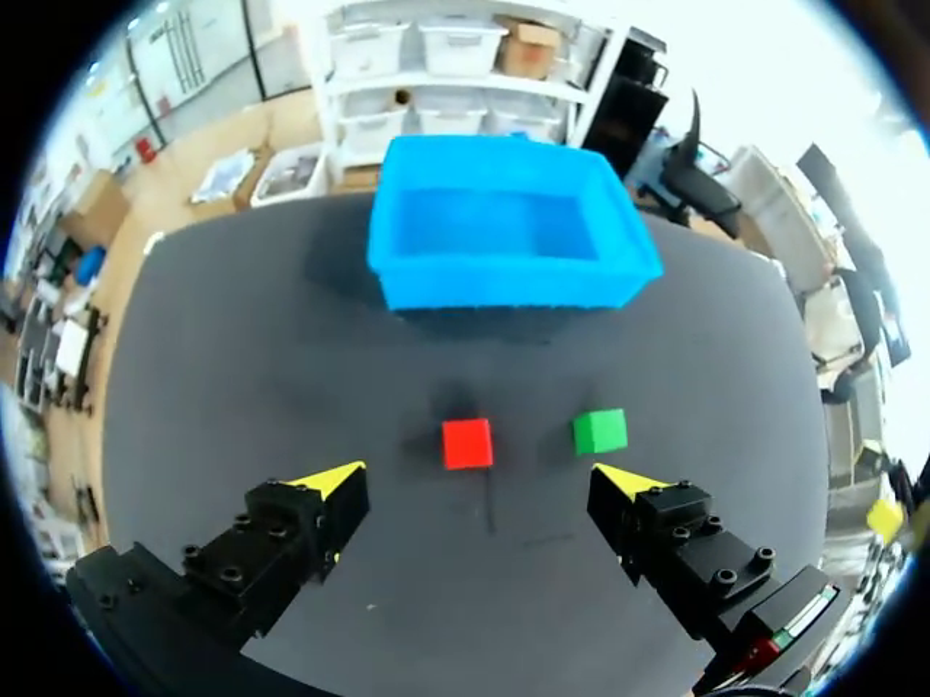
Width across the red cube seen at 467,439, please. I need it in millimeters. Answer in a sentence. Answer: To grasp the red cube seen at 467,439, the gripper must open about 30mm.
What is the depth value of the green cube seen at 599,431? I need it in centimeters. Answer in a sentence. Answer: The z-distance from the camera to the green cube seen at 599,431 is 20.7cm.
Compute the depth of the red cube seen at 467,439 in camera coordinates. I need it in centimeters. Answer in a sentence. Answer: Looking through the camera, the red cube seen at 467,439 is about 19.4cm away.
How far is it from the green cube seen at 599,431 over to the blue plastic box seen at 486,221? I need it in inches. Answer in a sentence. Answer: The distance from the green cube seen at 599,431 to the blue plastic box seen at 486,221 is 8.9in.
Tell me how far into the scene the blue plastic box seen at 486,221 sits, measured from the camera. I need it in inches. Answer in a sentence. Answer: Relative to the camera, the blue plastic box seen at 486,221 sits at a depth of 11.6in.
